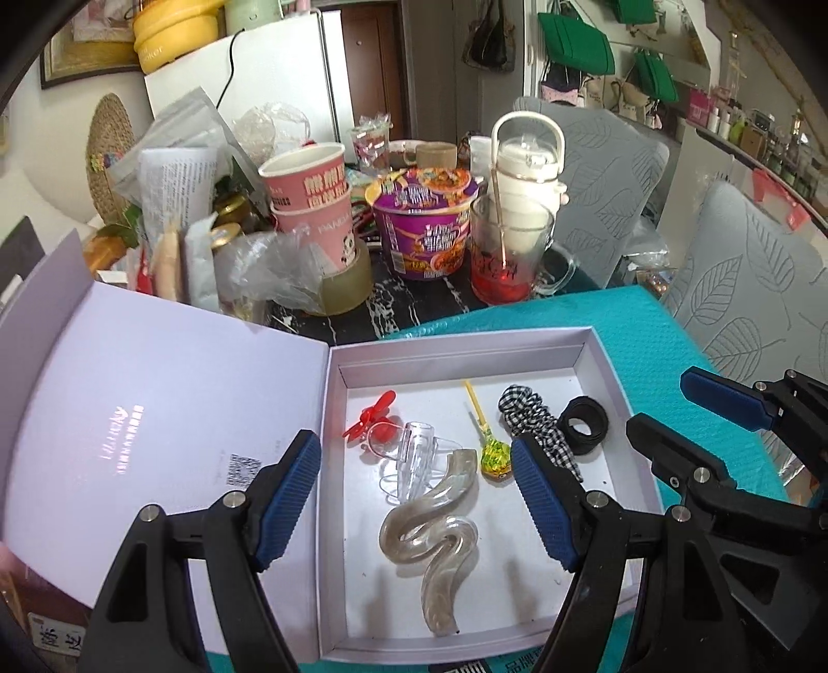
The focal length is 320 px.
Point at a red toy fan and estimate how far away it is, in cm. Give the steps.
Position in the image: (375, 414)
Edge pixels: (363, 409), (393, 435)
Apparent span = √((393 − 363)² + (435 − 409)²) = 40 px
Physical span ≈ 2.9 cm
Depth = focal length × physical span ÷ apparent span = 320 × 2.9 ÷ 40 = 23.2 cm
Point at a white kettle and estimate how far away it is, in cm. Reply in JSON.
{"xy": [527, 164], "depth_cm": 30.8}
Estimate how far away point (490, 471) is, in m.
0.214
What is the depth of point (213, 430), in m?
0.159
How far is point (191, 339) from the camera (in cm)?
18.2
